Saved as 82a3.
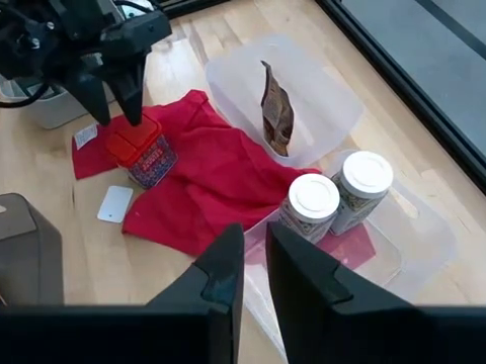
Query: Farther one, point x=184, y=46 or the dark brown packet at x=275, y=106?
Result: point x=184, y=46
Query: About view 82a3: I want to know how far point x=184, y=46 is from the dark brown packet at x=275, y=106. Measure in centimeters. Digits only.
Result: 26
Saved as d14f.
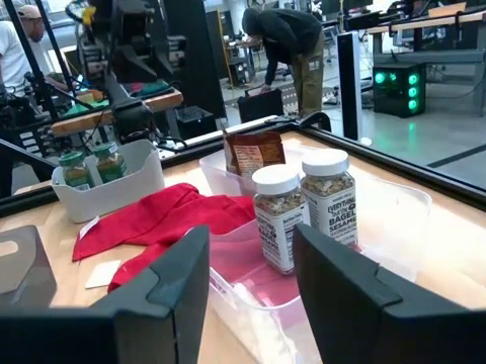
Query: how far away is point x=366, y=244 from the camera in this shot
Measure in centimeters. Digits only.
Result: 38
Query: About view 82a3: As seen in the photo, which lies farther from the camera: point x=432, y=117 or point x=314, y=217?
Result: point x=432, y=117
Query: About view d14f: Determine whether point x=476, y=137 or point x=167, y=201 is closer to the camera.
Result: point x=167, y=201
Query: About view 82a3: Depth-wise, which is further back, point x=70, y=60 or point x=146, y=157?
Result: point x=146, y=157
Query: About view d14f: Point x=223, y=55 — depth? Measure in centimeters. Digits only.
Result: 468
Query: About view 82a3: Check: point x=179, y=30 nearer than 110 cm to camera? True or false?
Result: true
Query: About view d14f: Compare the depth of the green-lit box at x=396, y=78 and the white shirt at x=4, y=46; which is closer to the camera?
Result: white shirt
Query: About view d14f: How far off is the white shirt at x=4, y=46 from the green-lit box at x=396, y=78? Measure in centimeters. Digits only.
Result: 425
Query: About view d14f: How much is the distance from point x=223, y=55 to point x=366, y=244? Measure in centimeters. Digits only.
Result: 471
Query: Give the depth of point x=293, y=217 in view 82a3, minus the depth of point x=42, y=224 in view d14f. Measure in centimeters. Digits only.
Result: -29
